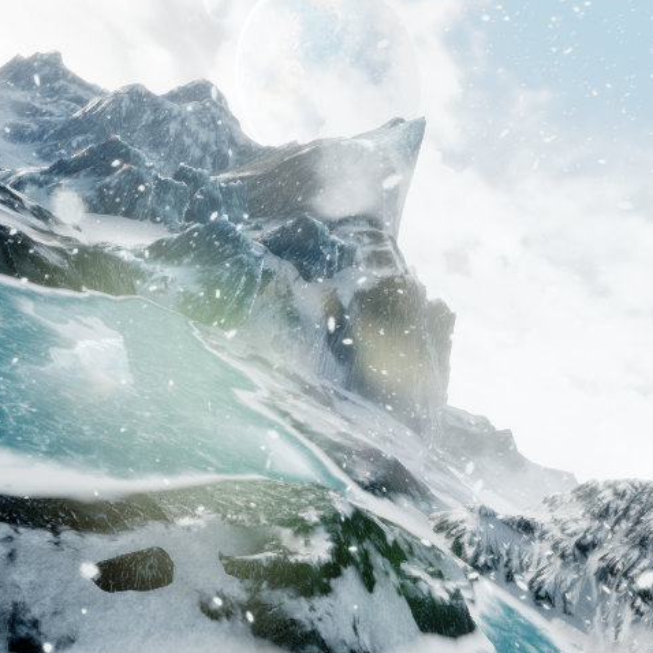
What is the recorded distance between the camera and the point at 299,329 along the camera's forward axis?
95.4 feet

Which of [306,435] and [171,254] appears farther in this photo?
[171,254]

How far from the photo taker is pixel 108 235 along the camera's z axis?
2964 centimetres

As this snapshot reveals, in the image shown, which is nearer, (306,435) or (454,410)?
(306,435)

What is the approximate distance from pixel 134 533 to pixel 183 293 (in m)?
20.4

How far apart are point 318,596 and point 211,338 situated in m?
16.5

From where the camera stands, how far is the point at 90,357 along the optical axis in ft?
35.0

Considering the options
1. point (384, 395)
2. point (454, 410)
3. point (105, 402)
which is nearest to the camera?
point (105, 402)

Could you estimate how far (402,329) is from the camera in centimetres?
3450

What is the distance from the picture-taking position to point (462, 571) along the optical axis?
9471 mm

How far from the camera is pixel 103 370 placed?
10.3 metres

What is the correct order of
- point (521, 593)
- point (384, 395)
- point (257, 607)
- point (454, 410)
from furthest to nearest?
1. point (454, 410)
2. point (384, 395)
3. point (521, 593)
4. point (257, 607)

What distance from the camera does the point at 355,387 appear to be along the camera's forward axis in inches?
1193

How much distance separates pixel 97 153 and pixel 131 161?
93.2 inches

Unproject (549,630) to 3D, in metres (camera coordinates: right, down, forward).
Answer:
(5.07, 6.90, 9.21)

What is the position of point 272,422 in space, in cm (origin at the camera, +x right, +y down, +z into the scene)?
(-163, 298, 1324)

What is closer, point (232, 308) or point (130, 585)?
point (130, 585)

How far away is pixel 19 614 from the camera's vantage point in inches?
128

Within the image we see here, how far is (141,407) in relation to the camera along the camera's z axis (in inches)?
368

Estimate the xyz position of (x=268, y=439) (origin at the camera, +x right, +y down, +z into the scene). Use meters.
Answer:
(-1.59, 3.15, 11.98)

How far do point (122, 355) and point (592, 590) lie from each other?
13.9 meters

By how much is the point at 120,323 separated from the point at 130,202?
22610mm

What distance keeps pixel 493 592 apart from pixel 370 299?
86.9 ft
